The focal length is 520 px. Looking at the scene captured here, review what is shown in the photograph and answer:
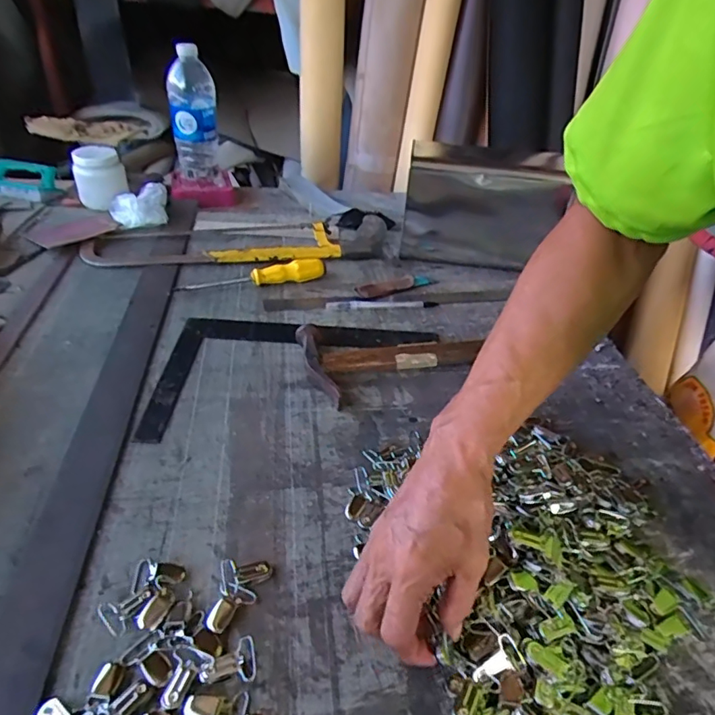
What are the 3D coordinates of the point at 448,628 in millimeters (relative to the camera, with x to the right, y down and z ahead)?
(59, 175, 333)

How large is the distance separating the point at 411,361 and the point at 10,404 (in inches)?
16.08

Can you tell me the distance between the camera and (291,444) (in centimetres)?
49.1

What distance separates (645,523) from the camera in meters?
0.440

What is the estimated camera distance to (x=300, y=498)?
44.2 cm

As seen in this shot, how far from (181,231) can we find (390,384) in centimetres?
46.6

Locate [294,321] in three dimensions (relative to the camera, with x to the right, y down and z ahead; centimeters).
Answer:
(-8.1, -4.7, 66.6)

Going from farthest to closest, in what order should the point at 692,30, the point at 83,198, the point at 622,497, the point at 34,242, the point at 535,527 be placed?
the point at 83,198 → the point at 34,242 → the point at 622,497 → the point at 535,527 → the point at 692,30

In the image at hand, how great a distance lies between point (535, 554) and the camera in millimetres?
375

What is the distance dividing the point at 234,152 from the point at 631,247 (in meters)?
1.531

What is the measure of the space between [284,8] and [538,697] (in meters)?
1.593

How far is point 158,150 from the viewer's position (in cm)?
169.5

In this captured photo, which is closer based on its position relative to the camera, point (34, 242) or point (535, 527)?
point (535, 527)

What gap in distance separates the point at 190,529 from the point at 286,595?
0.096 metres

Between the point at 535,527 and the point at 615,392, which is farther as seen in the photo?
the point at 615,392

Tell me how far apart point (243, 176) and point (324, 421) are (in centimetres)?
144.3

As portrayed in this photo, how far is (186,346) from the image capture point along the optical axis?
59.5 cm

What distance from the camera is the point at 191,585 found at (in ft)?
1.218

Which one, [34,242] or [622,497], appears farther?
[34,242]

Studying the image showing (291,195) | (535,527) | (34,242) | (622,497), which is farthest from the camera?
(291,195)

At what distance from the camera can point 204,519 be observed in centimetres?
41.8

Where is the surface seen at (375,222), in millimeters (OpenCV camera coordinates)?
(30, -226, 868)

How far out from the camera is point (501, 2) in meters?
1.362
